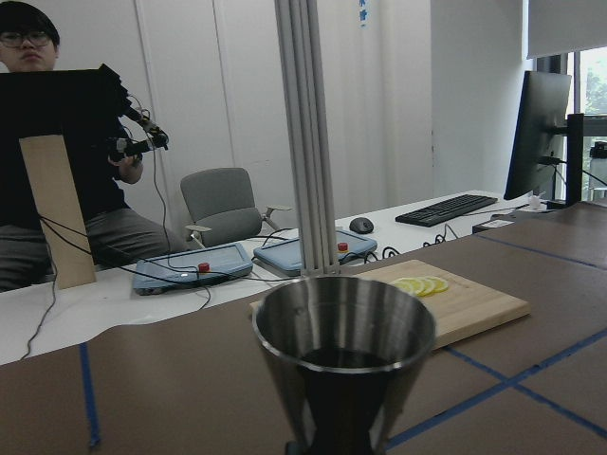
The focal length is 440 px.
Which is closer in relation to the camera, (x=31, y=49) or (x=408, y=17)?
(x=31, y=49)

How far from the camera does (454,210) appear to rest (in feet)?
5.084

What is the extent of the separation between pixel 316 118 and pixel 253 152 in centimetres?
207.0

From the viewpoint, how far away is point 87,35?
2195 millimetres

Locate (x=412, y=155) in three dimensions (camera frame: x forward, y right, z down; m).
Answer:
(2.661, 0.651, -0.448)

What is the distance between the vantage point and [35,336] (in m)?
0.909

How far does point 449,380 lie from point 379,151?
98.58 inches

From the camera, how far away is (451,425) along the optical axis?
16.49 inches

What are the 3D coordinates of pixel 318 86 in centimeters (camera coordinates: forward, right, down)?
(71.7, 2.3, -23.3)

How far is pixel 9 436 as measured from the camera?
0.454 metres

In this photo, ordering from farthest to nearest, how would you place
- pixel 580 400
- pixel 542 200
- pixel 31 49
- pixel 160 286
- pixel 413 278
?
1. pixel 542 200
2. pixel 31 49
3. pixel 160 286
4. pixel 413 278
5. pixel 580 400

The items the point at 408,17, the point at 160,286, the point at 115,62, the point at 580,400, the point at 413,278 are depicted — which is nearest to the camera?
the point at 580,400

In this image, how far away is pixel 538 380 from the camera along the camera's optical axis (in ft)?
1.550

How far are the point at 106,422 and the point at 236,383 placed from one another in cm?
14.1

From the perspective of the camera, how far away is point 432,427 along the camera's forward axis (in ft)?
1.369

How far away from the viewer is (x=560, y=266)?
0.773m

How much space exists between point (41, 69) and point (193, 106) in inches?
45.94

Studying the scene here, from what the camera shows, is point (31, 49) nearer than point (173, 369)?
No

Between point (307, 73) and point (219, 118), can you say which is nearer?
point (307, 73)

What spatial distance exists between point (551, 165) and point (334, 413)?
1417 millimetres

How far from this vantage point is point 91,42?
7.247 ft

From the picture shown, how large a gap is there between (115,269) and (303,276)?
74.2 cm

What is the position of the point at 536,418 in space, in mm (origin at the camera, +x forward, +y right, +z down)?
(416, 220, 179)
